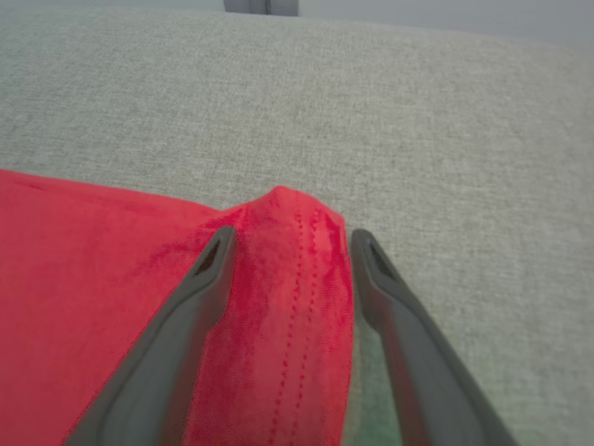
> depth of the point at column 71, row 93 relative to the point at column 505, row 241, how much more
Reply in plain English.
My estimate is 36 millimetres.
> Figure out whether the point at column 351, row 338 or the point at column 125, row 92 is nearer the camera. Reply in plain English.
The point at column 351, row 338.
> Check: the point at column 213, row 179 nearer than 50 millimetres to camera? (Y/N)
N
